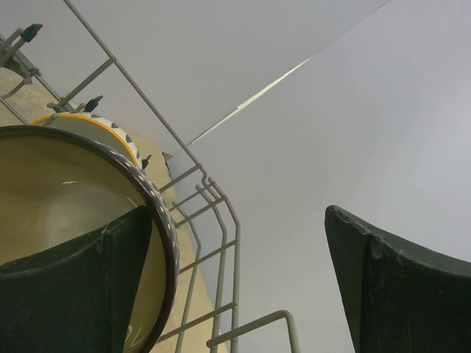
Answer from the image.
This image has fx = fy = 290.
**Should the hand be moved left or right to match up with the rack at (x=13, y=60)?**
Hmm, left.

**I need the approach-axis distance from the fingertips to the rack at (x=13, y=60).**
About 0.21 m, forward only.

